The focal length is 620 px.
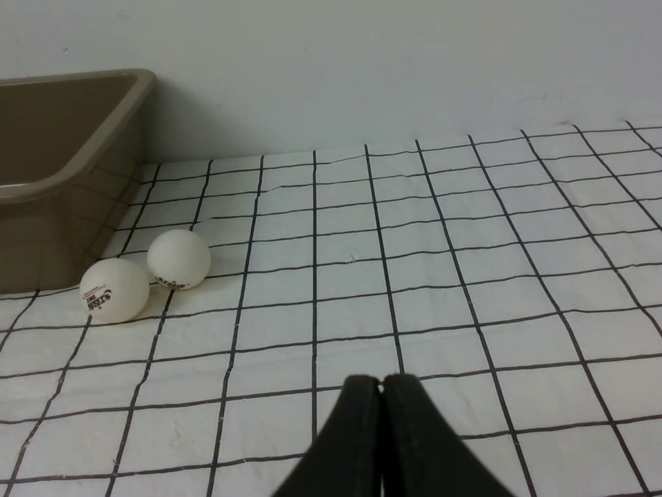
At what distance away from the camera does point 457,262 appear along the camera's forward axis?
41.3 cm

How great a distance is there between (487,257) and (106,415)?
25.0 centimetres

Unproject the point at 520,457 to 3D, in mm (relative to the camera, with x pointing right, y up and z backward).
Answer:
(86, -95, -281)

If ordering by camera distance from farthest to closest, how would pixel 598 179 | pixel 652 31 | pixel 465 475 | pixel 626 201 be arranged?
pixel 652 31, pixel 598 179, pixel 626 201, pixel 465 475

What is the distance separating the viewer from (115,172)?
18.98 inches

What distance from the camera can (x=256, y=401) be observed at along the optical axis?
330 mm

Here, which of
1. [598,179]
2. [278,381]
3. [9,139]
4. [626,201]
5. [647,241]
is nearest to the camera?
[278,381]

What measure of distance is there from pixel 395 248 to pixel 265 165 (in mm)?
188

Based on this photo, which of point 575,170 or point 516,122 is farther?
point 516,122

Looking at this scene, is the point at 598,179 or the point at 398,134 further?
the point at 398,134

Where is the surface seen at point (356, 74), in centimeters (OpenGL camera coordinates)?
(2.2, 15.2, -55.1)

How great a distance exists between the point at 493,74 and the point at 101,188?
33.8 cm

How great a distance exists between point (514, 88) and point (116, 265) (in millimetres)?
370

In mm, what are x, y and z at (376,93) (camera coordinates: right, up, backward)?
(41, 138, -560)

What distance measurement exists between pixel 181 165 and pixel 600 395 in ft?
1.395

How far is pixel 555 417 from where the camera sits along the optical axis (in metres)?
0.296

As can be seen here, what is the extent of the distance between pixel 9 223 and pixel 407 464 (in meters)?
0.373

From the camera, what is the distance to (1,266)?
0.423 m

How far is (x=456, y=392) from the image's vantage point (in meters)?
0.318

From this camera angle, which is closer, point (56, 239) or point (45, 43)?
point (56, 239)

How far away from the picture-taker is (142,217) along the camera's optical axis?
51.5 cm

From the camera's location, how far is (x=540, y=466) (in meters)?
0.276

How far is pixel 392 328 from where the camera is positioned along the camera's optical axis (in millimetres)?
365
